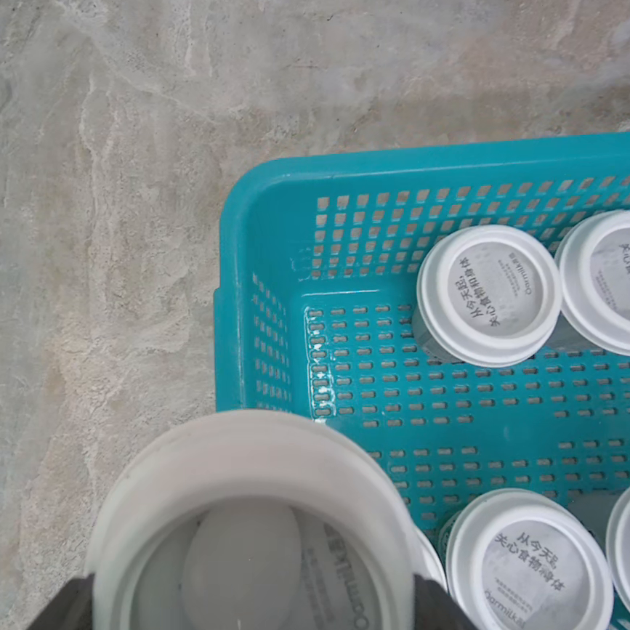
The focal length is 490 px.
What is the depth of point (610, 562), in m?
0.229
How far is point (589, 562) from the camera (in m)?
0.219
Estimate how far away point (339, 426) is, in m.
0.311
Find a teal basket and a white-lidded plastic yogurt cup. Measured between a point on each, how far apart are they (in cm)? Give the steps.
Teal basket: pixel (565, 424), depth ≈ 30.4 cm
White-lidded plastic yogurt cup: pixel (488, 276), depth ≈ 26.1 cm
Difference across the image ≈ 10.7 cm
Depth difference = 30.4 - 26.1 = 4.3 cm
Straight-line distance = √(difference across the image² + depth difference²) = √(10.7² + 4.3²) = 11.5 cm
